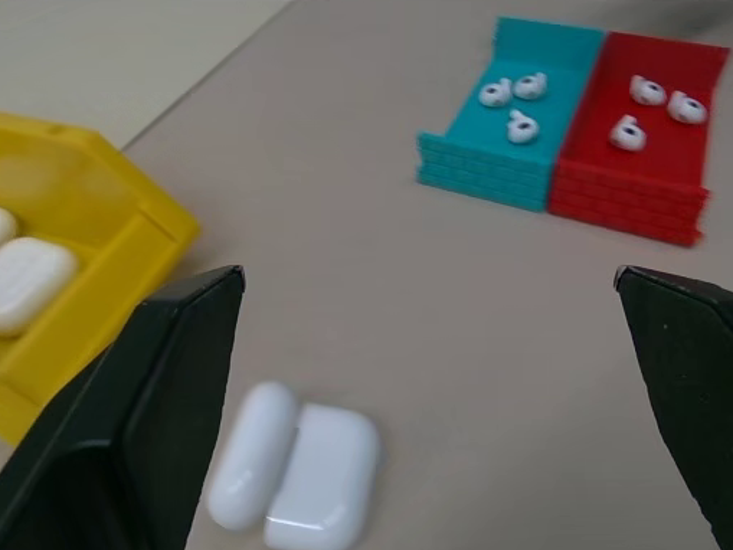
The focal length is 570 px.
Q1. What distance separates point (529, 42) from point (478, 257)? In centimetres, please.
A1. 18.4 centimetres

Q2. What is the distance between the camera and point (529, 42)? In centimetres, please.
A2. 36.7 centimetres

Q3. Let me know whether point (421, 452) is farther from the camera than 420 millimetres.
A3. No

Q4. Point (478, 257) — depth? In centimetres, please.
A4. 26.7 centimetres

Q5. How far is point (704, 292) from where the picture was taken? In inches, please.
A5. 3.1 inches

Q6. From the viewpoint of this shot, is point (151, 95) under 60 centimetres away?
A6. Yes

